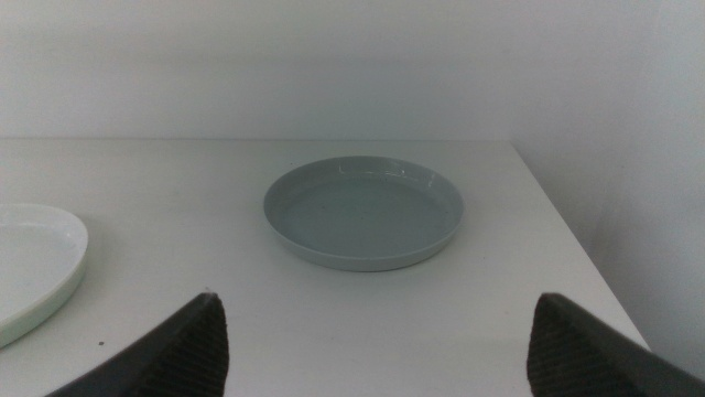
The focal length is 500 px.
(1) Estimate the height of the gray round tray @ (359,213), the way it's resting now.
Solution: I'd say 0.020 meters.
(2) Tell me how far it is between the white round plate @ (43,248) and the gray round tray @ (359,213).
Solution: Close to 0.272 meters.
